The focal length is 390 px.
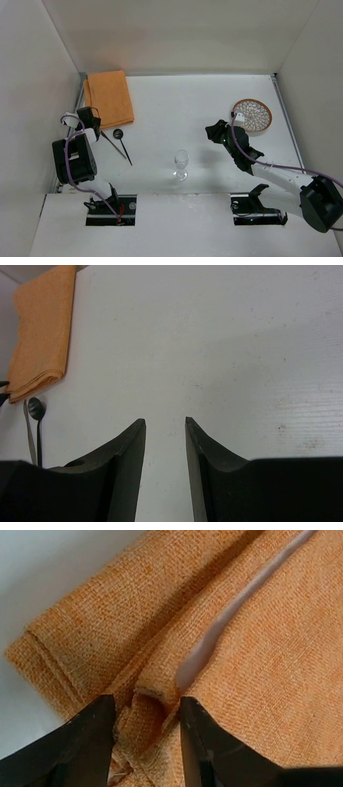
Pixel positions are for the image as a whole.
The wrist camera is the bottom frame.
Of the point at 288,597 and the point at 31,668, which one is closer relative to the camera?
the point at 31,668

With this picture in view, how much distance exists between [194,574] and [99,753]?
0.278 ft

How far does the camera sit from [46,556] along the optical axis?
156 mm

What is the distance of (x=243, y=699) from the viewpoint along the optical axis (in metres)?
0.192

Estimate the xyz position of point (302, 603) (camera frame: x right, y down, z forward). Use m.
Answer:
(0.070, -0.029, 0.206)

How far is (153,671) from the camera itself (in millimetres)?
147

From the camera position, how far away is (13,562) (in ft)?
0.491

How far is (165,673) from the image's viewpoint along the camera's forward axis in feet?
0.491

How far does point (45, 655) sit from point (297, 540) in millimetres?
136

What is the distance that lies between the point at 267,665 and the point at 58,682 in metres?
0.107

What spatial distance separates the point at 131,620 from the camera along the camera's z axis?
5.80 inches

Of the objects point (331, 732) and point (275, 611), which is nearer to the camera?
point (275, 611)

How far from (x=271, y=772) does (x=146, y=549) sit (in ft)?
0.336

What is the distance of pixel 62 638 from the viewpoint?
0.134 meters

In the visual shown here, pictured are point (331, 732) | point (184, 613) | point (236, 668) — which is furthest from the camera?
point (331, 732)

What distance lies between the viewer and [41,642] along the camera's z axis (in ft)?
0.435

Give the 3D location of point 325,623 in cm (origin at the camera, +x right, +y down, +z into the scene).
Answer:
(8.9, -2.0, 22.2)
